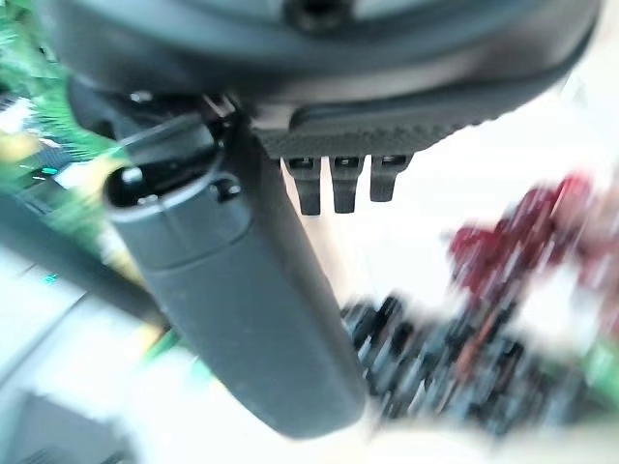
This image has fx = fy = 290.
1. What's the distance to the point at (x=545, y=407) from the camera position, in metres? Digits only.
0.158
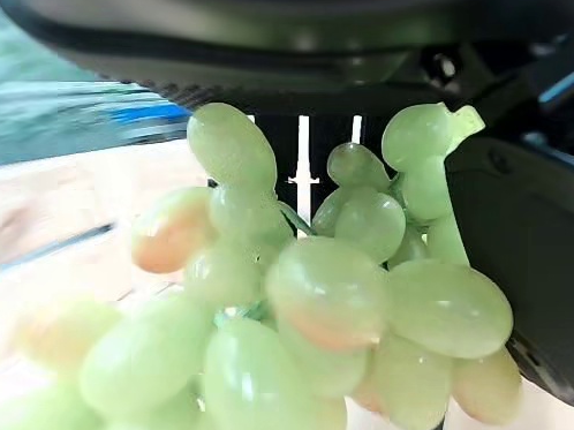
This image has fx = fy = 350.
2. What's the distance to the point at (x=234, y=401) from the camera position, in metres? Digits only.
0.068
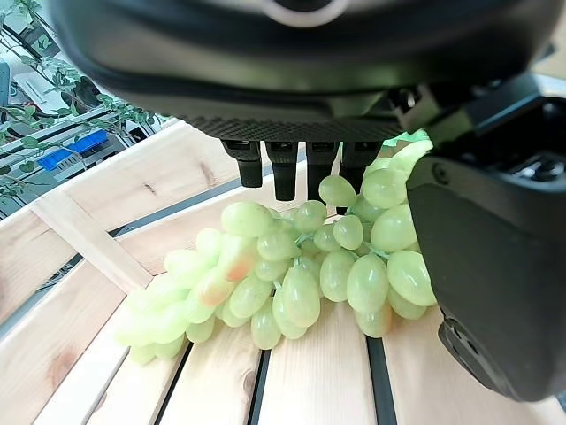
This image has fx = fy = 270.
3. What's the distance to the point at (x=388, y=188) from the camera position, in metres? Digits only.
0.127
